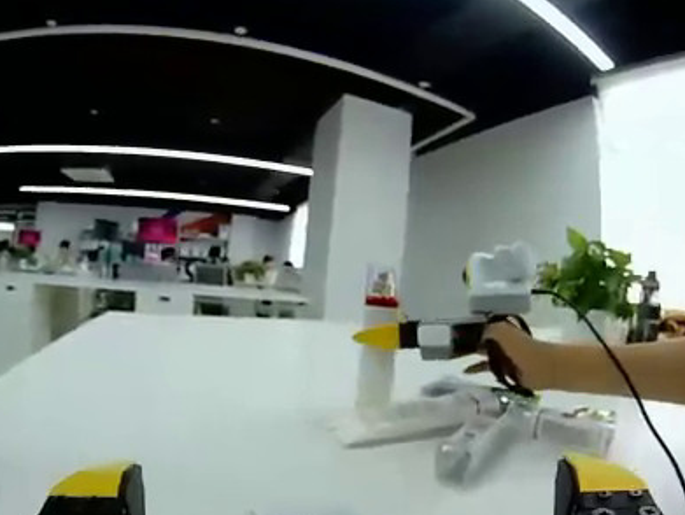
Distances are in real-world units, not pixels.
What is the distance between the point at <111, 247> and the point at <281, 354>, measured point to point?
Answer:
I'd say 5.04 m.
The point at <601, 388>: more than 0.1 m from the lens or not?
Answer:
yes
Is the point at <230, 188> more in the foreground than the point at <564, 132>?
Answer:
no
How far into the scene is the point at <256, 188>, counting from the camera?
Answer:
Around 5.50 m.
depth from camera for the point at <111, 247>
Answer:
Estimated at 4.54 m.
